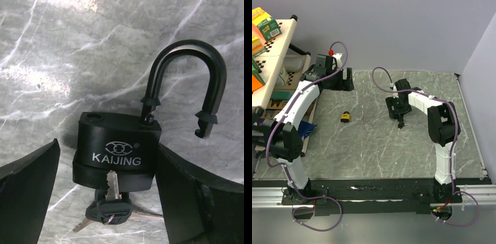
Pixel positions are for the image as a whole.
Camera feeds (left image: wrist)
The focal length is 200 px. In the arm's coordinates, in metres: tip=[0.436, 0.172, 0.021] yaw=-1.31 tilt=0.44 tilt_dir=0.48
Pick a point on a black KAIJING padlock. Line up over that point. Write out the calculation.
Black KAIJING padlock: at (116, 147)
Spot straight below the gripper: (105, 145)
Offset right in the picture: about 0.011 m
Offset up in the picture: about 0.015 m
Picture right, in the arm's axes = (cos(yaw), sin(yaw)) = (cos(-1.31), sin(-1.31)) = (0.258, -0.966)
Picture up, in the arm's axes = (-sin(yaw), cos(yaw)) = (0.966, 0.258)
Move = offset right * picture right + offset up * picture up = 0.011 * (0.258, -0.966) + 0.015 * (0.966, 0.258) = (0.017, -0.007) m
Goal = tip + move = (0.436, 0.172) + (0.017, -0.007) = (0.453, 0.165) m
Length of the move = sqrt(0.017^2 + (-0.007)^2) = 0.018 m
Lined up before the move (within 0.02 m)? 0.018 < 0.02, so yes
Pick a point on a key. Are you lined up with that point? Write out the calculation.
Key: at (112, 185)
Spot straight below the gripper: (105, 145)
Offset right in the picture: about 0.008 m
Offset up in the picture: about -0.012 m
Picture right, in the arm's axes = (cos(yaw), sin(yaw)) = (cos(-1.31), sin(-1.31)) = (0.258, -0.966)
Picture up, in the arm's axes = (-sin(yaw), cos(yaw)) = (0.966, 0.258)
Move = offset right * picture right + offset up * picture up = 0.008 * (0.258, -0.966) + (-0.012) * (0.966, 0.258) = (-0.010, -0.011) m
Goal = tip + move = (0.436, 0.172) + (-0.010, -0.011) = (0.426, 0.161) m
Length of the move = sqrt((-0.010)^2 + (-0.011)^2) = 0.015 m
Lined up (within 0.02 m)? 0.015 < 0.02, so yes
